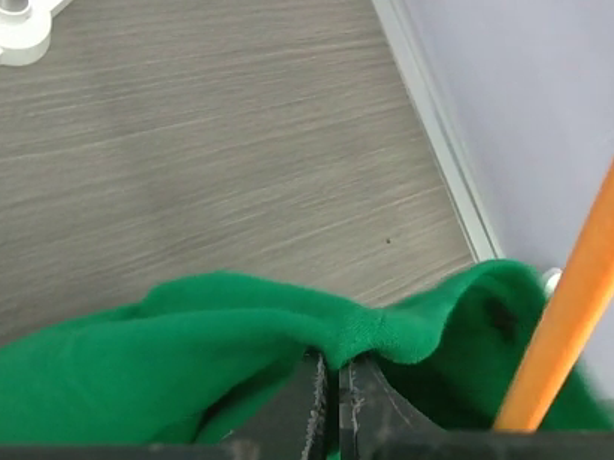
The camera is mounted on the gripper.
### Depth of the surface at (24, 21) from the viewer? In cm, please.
It's about 45.8 centimeters away.

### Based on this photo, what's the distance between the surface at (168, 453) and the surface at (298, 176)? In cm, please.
About 53.5 centimeters apart.

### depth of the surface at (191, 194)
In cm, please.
The surface at (191, 194) sits about 51.3 centimeters away.

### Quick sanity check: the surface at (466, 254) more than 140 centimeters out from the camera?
Nope.

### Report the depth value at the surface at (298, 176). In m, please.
That's 0.565 meters.

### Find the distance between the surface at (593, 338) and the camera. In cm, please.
It's 65.5 centimeters away.

